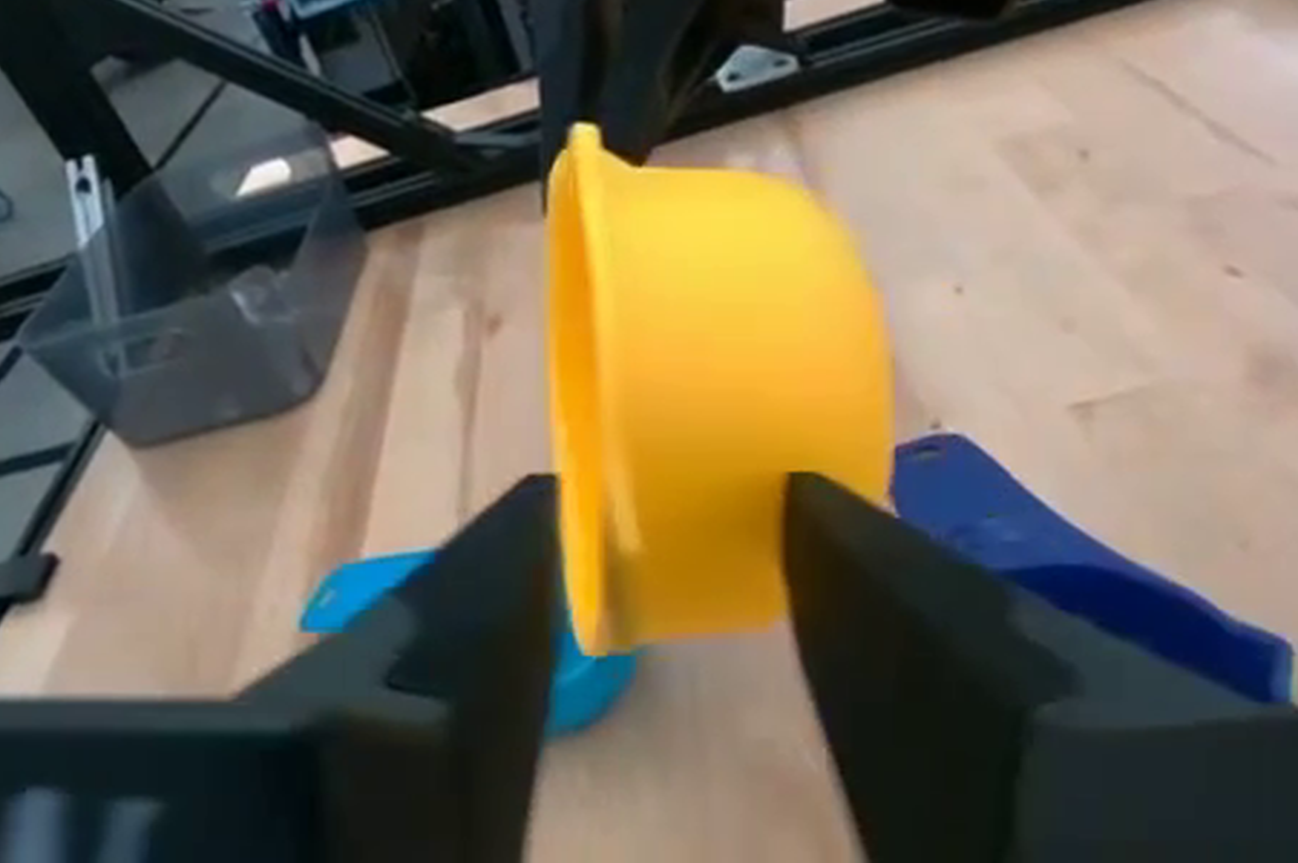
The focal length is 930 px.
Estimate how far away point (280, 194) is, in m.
0.60
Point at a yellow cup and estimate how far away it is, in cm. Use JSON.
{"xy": [718, 329], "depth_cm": 11.1}
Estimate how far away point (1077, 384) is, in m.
0.34
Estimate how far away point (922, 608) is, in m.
0.07
